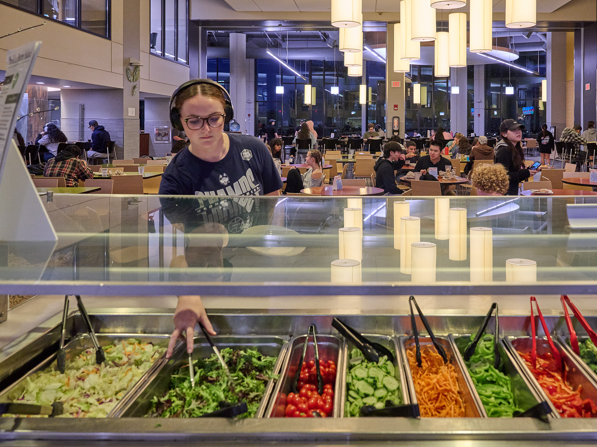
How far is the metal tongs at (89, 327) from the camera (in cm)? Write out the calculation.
Edge pixels: (79, 295), (62, 372)
Actual size ≈ 22.7 cm
Size in pixels = sqrt((79 - 62)^2 + (372 - 295)^2) = 79 px
Focal length ≈ 540 px
Depth = focal length * actual size / size in pixels = 540 * 22.7 / 79 = 155.2 cm
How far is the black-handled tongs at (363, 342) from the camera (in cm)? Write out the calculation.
Edge pixels: (331, 324), (393, 361)
Actual size ≈ 20.1 cm
Size in pixels = sqrt((393 - 331)^2 + (361 - 324)^2) = 72 px
Depth = focal length * actual size / size in pixels = 540 * 20.1 / 72 = 150.8 cm
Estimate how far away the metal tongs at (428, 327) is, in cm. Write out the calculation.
Edge pixels: (411, 295), (422, 366)
Actual size ≈ 19.2 cm
Size in pixels = sqrt((422 - 411)^2 + (366 - 295)^2) = 72 px
Depth = focal length * actual size / size in pixels = 540 * 19.2 / 72 = 144.0 cm
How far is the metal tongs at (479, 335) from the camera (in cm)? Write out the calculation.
Edge pixels: (495, 302), (498, 369)
Actual size ≈ 18.5 cm
Size in pixels = sqrt((498 - 495)^2 + (369 - 302)^2) = 67 px
Depth = focal length * actual size / size in pixels = 540 * 18.5 / 67 = 149.1 cm
